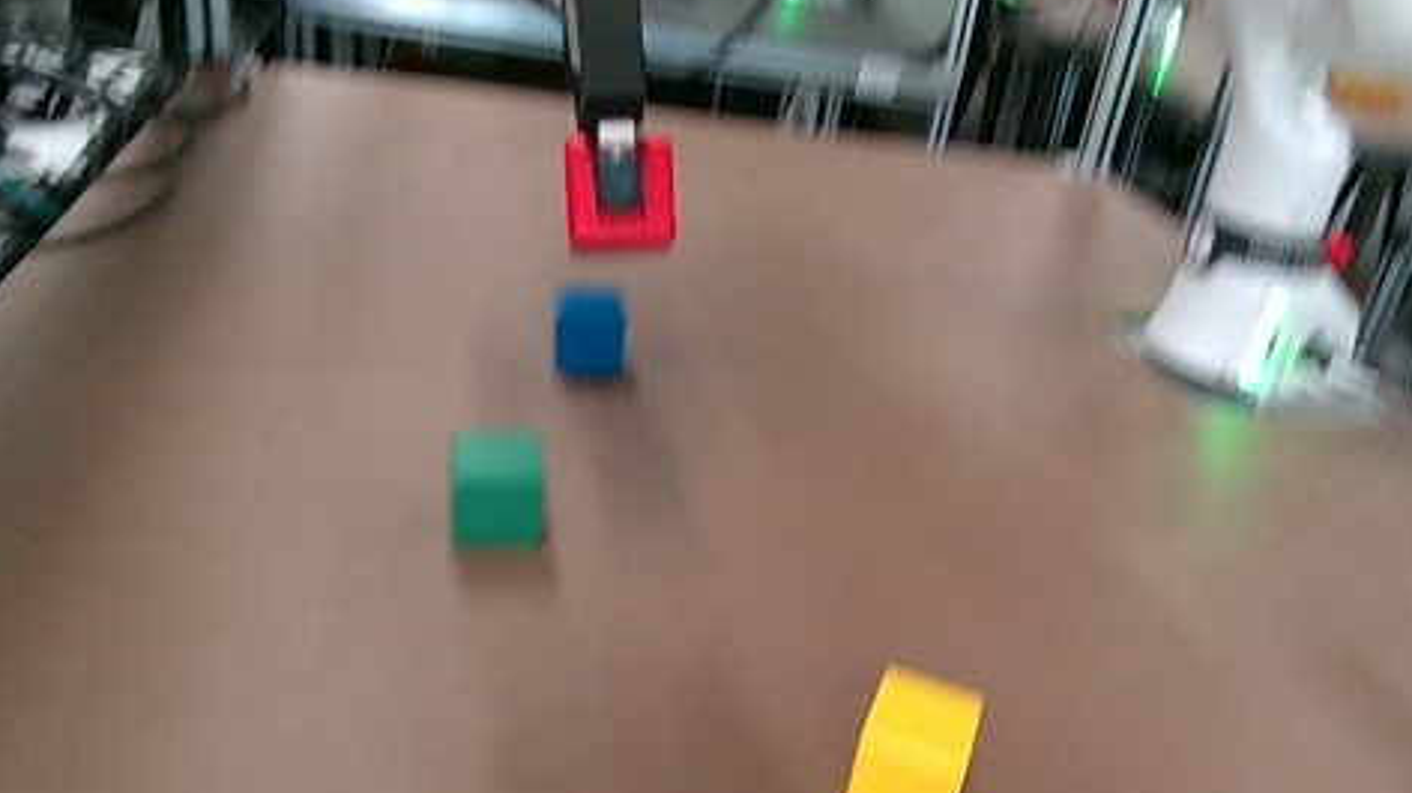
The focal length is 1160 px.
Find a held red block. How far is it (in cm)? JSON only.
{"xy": [620, 234], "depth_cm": 66.7}
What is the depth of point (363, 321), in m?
0.879
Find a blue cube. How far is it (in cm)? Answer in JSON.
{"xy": [590, 333], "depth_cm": 85.5}
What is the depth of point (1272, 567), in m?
0.817
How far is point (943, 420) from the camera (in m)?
0.917
